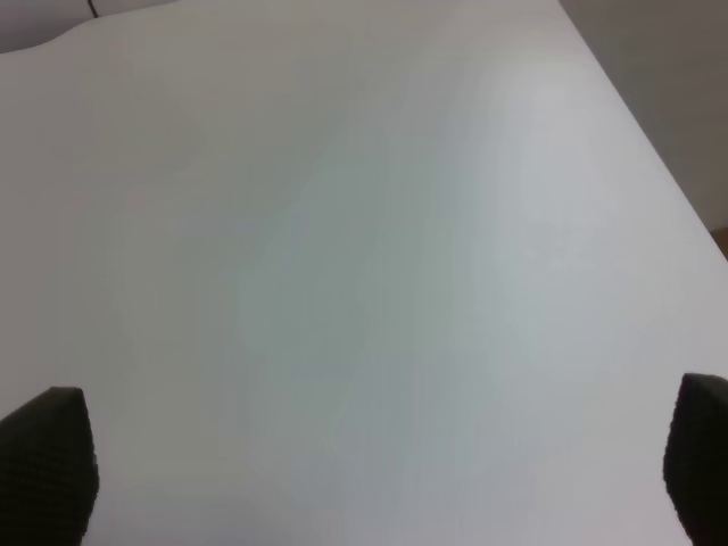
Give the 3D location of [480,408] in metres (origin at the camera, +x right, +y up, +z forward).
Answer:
(0.063, -0.075, 0.385)

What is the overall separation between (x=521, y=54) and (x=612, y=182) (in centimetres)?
16.5

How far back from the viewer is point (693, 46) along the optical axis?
87.2 centimetres

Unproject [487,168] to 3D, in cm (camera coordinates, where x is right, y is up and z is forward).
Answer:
(8.9, 7.7, 51.0)

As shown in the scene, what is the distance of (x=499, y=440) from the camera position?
0.372 m

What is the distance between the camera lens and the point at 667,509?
0.348 metres

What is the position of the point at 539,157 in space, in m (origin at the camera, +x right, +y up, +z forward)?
(0.128, 0.086, 0.516)

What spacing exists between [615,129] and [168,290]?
352 millimetres

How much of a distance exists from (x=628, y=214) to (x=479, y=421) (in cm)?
19.5

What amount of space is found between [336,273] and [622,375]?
0.600 ft

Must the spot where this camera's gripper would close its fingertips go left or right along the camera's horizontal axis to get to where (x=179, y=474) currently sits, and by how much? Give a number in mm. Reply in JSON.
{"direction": "left", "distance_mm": 100}

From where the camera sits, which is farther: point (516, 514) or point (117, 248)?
point (117, 248)

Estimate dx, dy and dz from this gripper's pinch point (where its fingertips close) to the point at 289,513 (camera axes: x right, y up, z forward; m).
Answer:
(-0.041, -0.090, 0.229)

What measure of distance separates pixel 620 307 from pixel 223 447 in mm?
249

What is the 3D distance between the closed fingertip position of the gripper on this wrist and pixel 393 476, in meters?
0.252

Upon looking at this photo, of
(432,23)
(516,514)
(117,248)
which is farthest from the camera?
(432,23)

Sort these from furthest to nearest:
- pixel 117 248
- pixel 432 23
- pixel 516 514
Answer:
1. pixel 432 23
2. pixel 117 248
3. pixel 516 514

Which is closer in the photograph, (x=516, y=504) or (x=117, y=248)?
(x=516, y=504)

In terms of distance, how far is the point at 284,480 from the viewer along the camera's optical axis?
1.181 ft

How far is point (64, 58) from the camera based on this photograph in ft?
1.981

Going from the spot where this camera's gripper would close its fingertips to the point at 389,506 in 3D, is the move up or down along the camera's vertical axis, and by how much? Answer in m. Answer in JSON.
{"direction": "down", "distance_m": 0.087}

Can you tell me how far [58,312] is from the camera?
43.2 cm

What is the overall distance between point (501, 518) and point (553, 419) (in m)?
0.065

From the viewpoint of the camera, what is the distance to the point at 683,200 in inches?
19.17

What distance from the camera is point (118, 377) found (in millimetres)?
401

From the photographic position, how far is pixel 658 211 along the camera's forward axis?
47.9 cm

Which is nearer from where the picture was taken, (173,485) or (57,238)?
(173,485)
